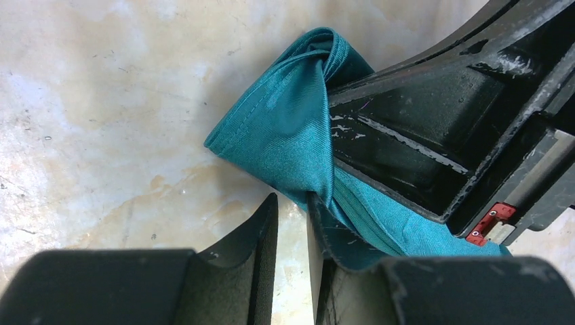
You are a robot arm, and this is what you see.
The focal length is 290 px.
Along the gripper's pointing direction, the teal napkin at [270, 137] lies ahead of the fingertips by 13 millimeters.
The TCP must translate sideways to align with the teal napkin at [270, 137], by 10 millimeters to the left.
